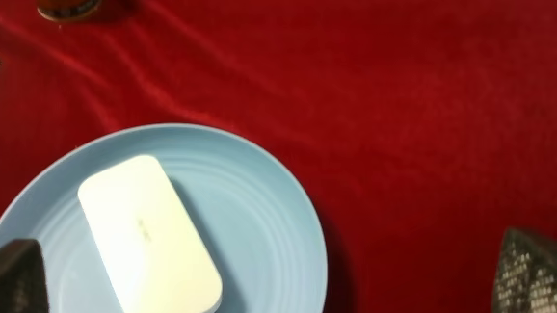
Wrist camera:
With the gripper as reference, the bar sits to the left.
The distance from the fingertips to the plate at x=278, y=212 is 0.290 m.
